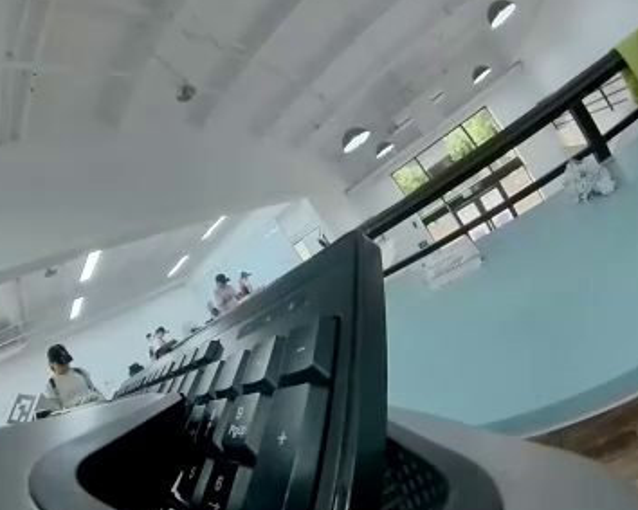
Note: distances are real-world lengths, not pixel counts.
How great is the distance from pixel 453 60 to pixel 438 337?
702.9cm

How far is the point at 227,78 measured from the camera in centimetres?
319.0

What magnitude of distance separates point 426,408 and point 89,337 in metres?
7.092

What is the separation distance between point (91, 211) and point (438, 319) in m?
2.907

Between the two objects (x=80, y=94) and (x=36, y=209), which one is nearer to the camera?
(x=36, y=209)

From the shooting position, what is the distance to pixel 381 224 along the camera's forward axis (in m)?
1.167

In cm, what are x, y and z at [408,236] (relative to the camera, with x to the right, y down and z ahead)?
(252.8, -51.3, 773.8)

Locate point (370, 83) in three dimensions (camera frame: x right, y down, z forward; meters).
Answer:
(1.118, -3.371, 5.005)

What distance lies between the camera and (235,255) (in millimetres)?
6306

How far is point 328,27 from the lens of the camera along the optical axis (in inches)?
132.65

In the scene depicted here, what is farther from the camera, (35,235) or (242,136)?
(242,136)

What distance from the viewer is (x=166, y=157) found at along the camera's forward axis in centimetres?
302.7

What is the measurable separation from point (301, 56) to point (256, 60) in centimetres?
78.9

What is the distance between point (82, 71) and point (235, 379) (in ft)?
10.492

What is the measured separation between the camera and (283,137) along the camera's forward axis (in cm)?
513.5

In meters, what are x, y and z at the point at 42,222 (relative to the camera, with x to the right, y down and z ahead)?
(-2.370, -0.322, 1.608)

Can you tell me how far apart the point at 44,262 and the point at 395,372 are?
8.731 feet

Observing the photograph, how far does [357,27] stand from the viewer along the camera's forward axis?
3.623 m

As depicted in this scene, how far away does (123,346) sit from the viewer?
16.634ft

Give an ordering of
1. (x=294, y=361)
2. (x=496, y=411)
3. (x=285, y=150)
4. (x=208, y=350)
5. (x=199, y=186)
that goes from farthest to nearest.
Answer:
(x=285, y=150), (x=199, y=186), (x=496, y=411), (x=208, y=350), (x=294, y=361)

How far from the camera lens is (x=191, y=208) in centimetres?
311.9

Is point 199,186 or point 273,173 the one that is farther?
point 273,173

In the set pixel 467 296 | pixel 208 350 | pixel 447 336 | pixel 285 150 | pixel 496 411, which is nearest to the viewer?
pixel 208 350
